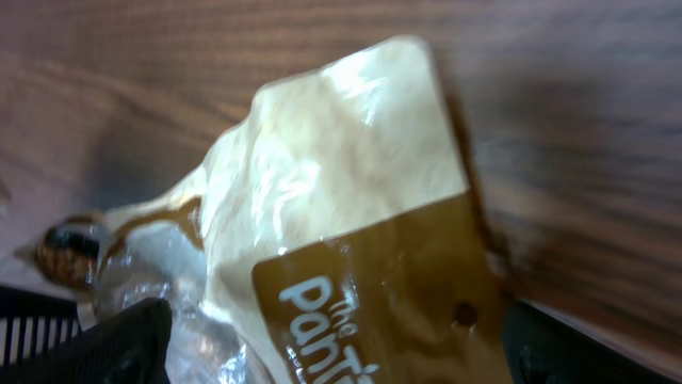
Work out how far the spot at pixel (20,107) is from the spot at pixel (510,367). (Unit: millimetres) Return JSON.
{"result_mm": 323}

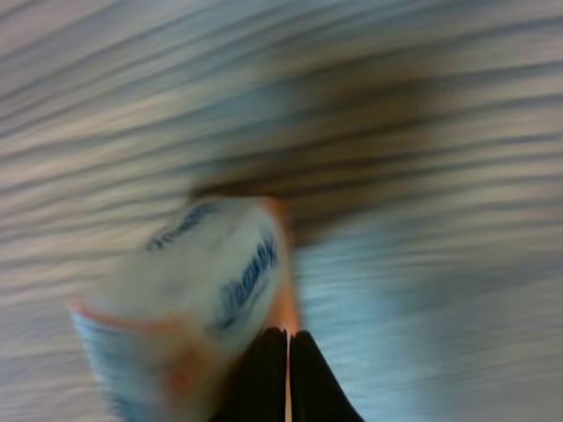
Work out how far the spot at pixel (377,235) is from the spot at pixel (7,32). (Unit: millimetres) Return JSON.
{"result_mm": 114}

